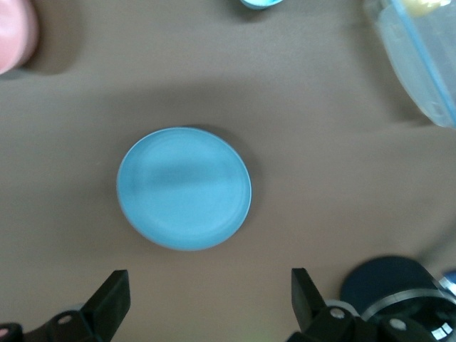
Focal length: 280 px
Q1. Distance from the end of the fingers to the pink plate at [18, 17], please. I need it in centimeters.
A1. 39.8

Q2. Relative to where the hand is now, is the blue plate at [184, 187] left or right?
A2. left

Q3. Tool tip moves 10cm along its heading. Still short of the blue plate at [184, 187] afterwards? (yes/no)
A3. yes

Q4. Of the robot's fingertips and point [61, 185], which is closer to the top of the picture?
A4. point [61, 185]

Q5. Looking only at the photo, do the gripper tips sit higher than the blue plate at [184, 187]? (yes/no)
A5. no

